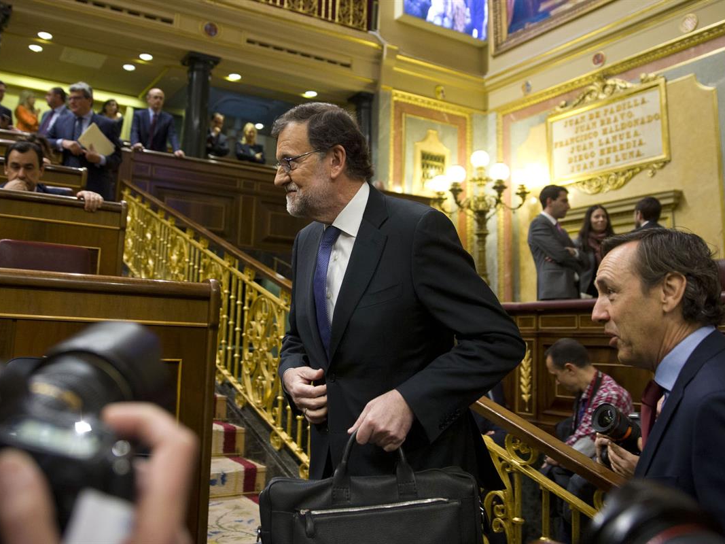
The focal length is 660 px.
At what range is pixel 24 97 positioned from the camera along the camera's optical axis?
1100 cm

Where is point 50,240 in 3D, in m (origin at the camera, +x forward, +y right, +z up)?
(3.64, -1.73, 0.18)

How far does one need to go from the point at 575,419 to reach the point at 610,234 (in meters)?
3.01

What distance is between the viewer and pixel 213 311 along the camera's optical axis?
2.23 metres

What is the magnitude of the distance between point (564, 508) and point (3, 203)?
321 centimetres

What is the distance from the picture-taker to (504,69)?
10.4 metres

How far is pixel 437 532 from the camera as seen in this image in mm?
1130

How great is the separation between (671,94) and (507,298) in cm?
351

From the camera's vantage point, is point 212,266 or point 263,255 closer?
point 212,266

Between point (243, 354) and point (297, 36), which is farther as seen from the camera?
point (297, 36)

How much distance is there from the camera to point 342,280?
4.75 ft

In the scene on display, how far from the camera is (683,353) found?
130cm

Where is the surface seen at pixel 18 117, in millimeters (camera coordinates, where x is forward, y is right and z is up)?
(10244, -5385, 2416)

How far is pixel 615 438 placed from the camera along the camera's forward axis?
1.61 metres

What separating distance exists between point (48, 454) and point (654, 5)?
30.9 ft

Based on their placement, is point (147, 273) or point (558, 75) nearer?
point (147, 273)

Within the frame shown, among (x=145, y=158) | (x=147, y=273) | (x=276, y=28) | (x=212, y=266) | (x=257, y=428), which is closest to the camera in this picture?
(x=257, y=428)

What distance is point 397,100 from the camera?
10148mm

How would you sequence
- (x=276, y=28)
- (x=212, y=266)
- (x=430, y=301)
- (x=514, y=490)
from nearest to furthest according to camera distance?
(x=430, y=301), (x=514, y=490), (x=212, y=266), (x=276, y=28)

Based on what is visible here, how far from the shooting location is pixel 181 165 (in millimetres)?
7785

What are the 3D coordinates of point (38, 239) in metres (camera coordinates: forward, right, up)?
(3.61, -1.78, 0.18)

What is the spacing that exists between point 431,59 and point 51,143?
6538 mm

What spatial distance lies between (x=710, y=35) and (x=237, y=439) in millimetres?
7279
